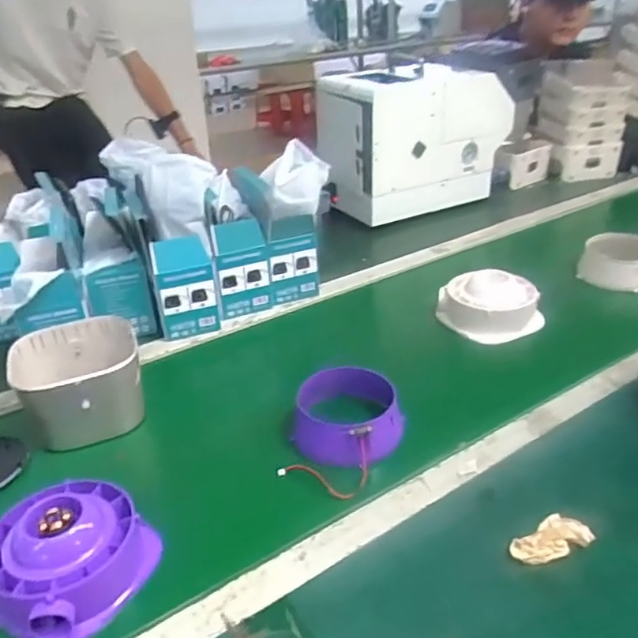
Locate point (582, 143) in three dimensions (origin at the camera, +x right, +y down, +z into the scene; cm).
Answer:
(62.0, -41.4, 141.2)

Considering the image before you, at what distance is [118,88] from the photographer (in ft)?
6.650

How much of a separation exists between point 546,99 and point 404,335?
705 millimetres

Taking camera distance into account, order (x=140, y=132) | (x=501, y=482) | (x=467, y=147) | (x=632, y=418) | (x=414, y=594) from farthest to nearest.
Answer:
(x=140, y=132), (x=467, y=147), (x=632, y=418), (x=501, y=482), (x=414, y=594)

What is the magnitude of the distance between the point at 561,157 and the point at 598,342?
60.5 cm

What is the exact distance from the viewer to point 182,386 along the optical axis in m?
0.967

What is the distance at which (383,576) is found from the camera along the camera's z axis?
0.521 metres

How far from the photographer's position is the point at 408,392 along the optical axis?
1.314 meters

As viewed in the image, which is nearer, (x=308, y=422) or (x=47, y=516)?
(x=47, y=516)

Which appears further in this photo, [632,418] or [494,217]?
[494,217]

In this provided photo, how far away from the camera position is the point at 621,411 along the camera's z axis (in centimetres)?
71.2

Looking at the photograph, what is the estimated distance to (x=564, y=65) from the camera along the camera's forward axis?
4.733ft

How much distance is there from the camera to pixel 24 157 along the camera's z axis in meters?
2.000

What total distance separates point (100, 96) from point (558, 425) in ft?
6.402

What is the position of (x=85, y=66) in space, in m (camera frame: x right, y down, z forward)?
(-0.776, -0.839, 1.994)

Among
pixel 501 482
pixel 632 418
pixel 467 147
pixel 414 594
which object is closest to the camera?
pixel 414 594

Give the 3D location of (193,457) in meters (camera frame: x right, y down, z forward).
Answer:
(-0.206, 0.229, 0.989)

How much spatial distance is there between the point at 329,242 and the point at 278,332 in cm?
35.4

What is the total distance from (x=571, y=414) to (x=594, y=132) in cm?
97.0

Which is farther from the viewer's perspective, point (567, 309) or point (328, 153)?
point (328, 153)

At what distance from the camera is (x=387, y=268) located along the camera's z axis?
1.090 meters

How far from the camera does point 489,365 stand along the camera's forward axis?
1214mm

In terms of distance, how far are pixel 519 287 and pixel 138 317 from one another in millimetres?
588
